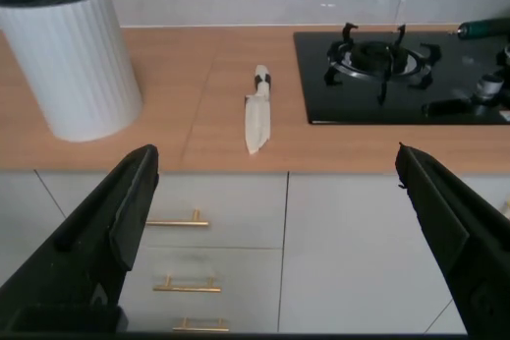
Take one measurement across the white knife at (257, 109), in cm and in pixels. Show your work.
Real span ~ 3.8 cm
Edges: (245, 109), (269, 109)
Span in the image = 269 - 245 = 24 px
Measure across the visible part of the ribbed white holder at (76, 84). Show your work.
Real span ~ 18.4 cm
Edges: (52, 6), (94, 139)
Span in the image = sqrt((94 - 52)**2 + (139 - 6)**2) = 139 px
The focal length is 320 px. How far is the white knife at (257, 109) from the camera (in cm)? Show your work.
Distance = focal length * real span / span in the image = 320 * 3.8 / 24 = 50.7 cm
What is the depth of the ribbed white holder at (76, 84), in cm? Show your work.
Distance = focal length * real span / span in the image = 320 * 18.4 / 139 = 42.4 cm
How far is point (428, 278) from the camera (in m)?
0.676
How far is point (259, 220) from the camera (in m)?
0.546
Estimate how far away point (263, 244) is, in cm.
59.6
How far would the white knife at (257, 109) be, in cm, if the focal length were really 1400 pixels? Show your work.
Distance = focal length * real span / span in the image = 1400 * 3.8 / 24 = 221.7 cm
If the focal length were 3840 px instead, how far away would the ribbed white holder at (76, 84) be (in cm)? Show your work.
Distance = focal length * real span / span in the image = 3840 * 18.4 / 139 = 508.3 cm
